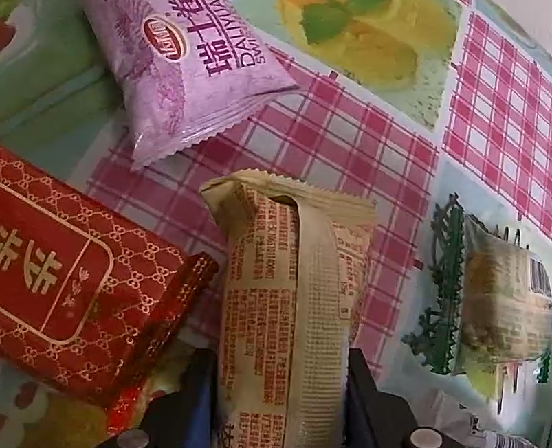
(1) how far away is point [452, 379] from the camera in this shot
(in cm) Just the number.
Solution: 15.6
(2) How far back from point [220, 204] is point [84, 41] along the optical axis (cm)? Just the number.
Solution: 3.1
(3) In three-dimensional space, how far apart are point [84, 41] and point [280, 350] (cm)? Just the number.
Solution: 13.6
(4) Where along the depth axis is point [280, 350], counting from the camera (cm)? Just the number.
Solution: 9.7
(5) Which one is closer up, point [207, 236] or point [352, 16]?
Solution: point [207, 236]
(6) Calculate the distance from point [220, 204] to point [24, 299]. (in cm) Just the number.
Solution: 6.1
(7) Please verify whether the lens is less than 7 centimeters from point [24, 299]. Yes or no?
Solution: No
